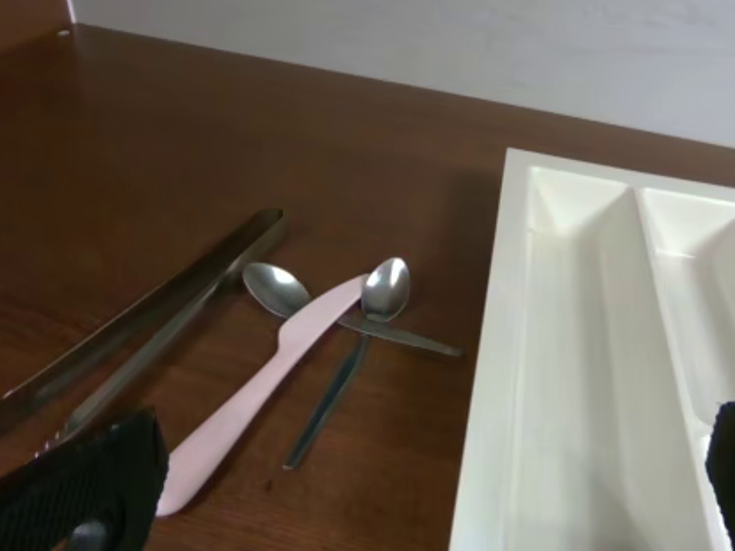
<question>To close the horizontal gap between the pink knife located at (196, 455) and the gripper by moving only the pink knife located at (196, 455), should it be shifted right or left?</question>
<answer>Right</answer>
<question>Would moving the pink knife located at (196, 455) rightward in the camera view bring it horizontally closer to the spoon located at (390, 283)?</question>
<answer>Yes</answer>
<question>Moving your eyes downward from the top of the picture, which do you hit first: the pink knife located at (196, 455) or the spoon located at (390, 283)?</question>
<answer>The spoon</answer>
<question>If you crop this photo from the bottom edge upward, is the spoon located at (390, 283) the last of the two to be cut away, compared with the pink knife located at (196, 455)?</question>
<answer>Yes</answer>
